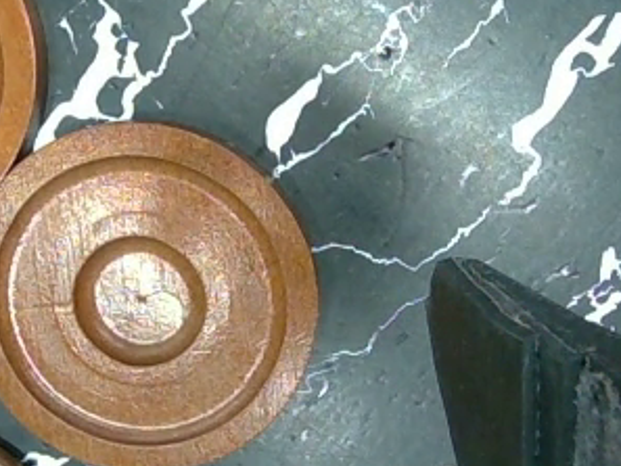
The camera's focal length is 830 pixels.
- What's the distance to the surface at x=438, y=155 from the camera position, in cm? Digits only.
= 25.1
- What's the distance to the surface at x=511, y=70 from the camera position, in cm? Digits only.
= 24.6
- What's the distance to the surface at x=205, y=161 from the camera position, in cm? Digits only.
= 23.9
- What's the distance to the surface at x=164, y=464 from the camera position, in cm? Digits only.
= 25.6
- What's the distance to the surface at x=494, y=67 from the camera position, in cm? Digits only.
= 24.6
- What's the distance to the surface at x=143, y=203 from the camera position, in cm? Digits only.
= 24.4
